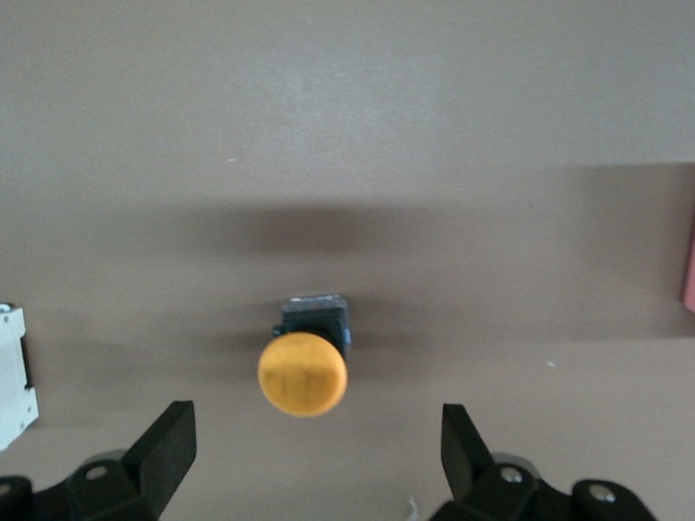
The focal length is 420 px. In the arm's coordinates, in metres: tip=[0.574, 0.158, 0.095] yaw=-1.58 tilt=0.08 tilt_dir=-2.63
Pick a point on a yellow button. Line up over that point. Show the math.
Yellow button: pixel (302, 371)
Going straight down, the gripper lands at: (323, 389)
Error right in the image ~ -0.009 m
Error up in the image ~ 0.009 m
Image right, in the arm's axes = (cos(yaw), sin(yaw)) = (cos(-1.58), sin(-1.58)) = (-0.009, -1.000)
Image up, in the arm's axes = (-sin(yaw), cos(yaw)) = (1.000, -0.009)
Move = error right * image right + error up * image up = -0.009 * (-0.009, -1.000) + 0.009 * (1.000, -0.009) = (0.009, 0.009) m
Goal = tip + move = (0.574, 0.158) + (0.009, 0.009) = (0.583, 0.167) m
Distance to move = sqrt(0.009**2 + 0.009**2) = 0.013 m
Lined up before moving (within 0.02 m)? 0.013 < 0.02, so yes
